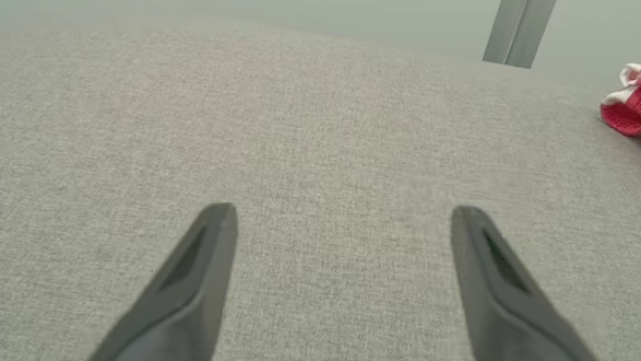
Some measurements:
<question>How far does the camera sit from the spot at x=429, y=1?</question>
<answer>Approximately 775 millimeters.</answer>
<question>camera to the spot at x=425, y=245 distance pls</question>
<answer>It's 262 millimeters away.</answer>
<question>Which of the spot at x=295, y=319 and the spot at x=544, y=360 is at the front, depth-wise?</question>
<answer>The spot at x=544, y=360 is closer to the camera.</answer>
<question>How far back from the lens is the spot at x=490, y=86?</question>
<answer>The depth is 434 millimeters.</answer>
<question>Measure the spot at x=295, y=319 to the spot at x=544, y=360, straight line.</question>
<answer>roughly 158 millimeters</answer>
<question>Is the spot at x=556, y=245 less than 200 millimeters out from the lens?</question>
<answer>No.</answer>
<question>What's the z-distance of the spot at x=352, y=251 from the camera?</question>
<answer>Approximately 253 millimeters.</answer>
